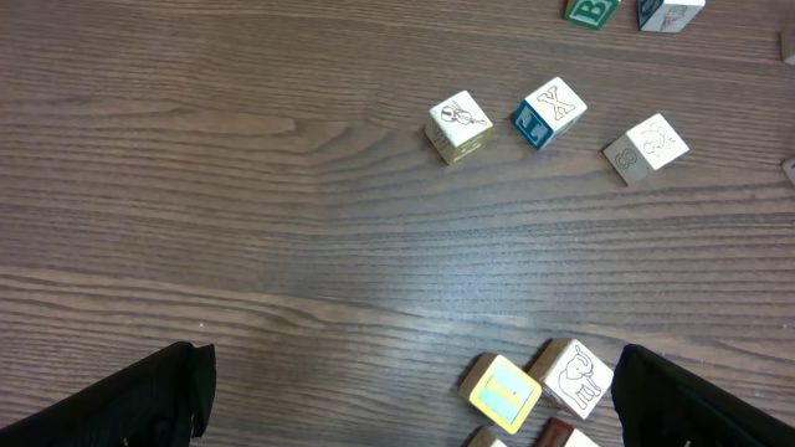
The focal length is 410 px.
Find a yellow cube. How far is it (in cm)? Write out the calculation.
Position in the image: (501, 390)
Endpoints: (484, 412), (518, 368)
Apparent size = sqrt((518 - 484)^2 + (412 - 368)^2) = 56 px
True size: about 2.9 cm
Depth = focal length * true size / apparent size = 410 * 2.9 / 56 = 21.2 cm
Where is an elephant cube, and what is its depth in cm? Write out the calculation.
Position in the image: (573, 374)
Endpoints: (553, 399), (591, 353)
Apparent size = sqrt((591 - 553)^2 + (399 - 353)^2) = 60 px
True size: about 3.3 cm
Depth = focal length * true size / apparent size = 410 * 3.3 / 60 = 22.6 cm
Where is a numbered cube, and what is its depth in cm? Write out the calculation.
Position in the image: (553, 107)
Endpoints: (531, 93), (564, 132)
Apparent size = sqrt((564 - 531)^2 + (132 - 93)^2) = 51 px
True size: about 3.3 cm
Depth = focal length * true size / apparent size = 410 * 3.3 / 51 = 26.5 cm
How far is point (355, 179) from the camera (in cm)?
27.4
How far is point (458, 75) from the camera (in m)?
0.300
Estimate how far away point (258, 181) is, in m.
0.271
